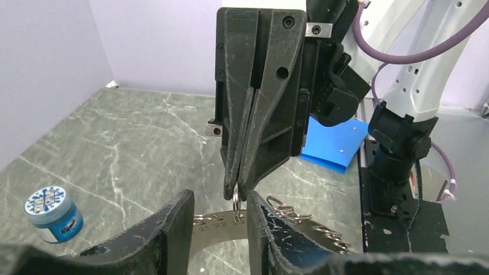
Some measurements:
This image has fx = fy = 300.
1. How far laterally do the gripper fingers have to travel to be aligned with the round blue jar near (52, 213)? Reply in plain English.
Around 259 millimetres left.
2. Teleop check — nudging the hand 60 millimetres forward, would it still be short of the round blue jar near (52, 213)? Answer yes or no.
yes
